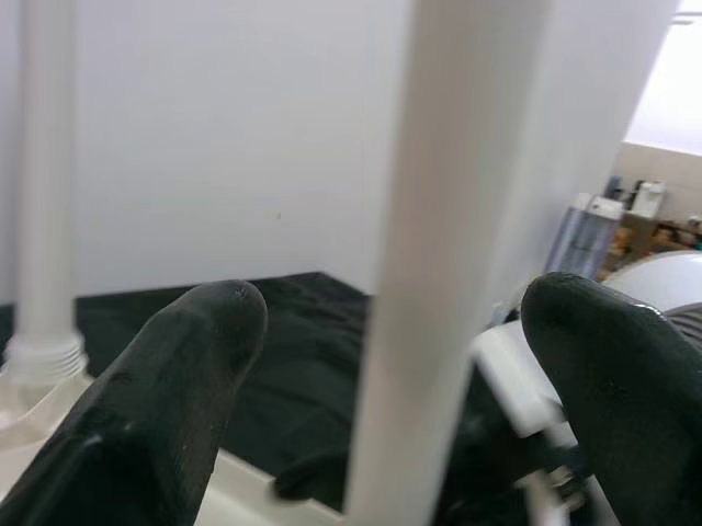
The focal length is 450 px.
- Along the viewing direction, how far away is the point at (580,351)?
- 3.2 inches
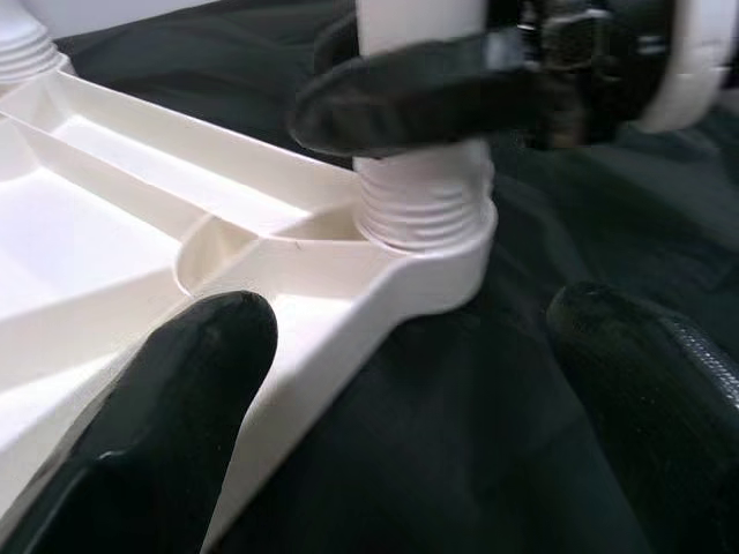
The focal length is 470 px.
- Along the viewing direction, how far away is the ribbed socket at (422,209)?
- 6.4 inches
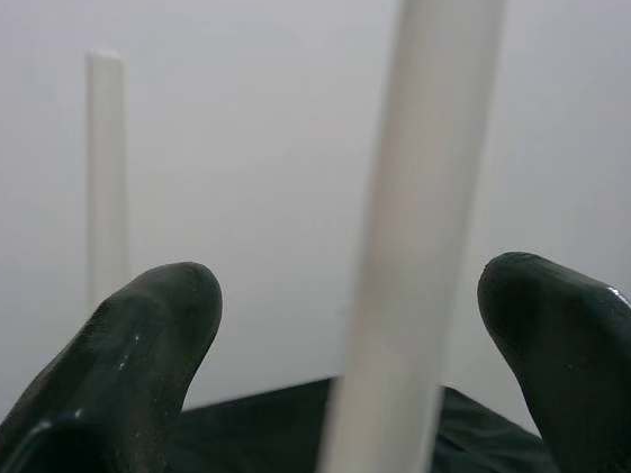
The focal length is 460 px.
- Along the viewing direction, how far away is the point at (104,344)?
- 2.5 inches
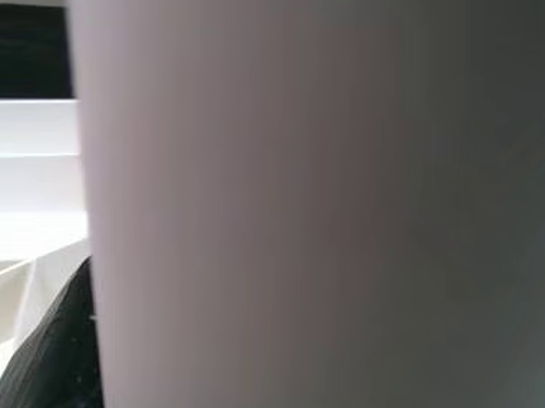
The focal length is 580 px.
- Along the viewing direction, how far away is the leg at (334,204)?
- 2.1 inches
